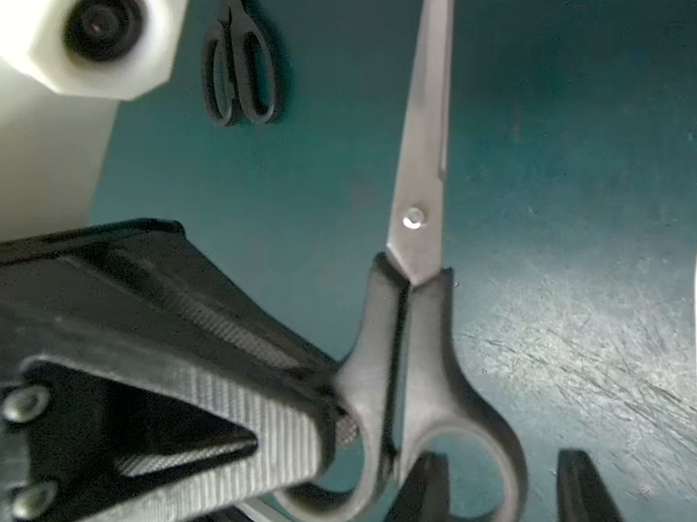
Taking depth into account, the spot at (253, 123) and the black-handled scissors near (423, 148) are 10.6 in apart.
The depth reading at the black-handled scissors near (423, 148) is 4.0 in.
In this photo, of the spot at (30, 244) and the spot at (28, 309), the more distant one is the spot at (30, 244).
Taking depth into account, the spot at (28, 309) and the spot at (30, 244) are 1.2 in apart.
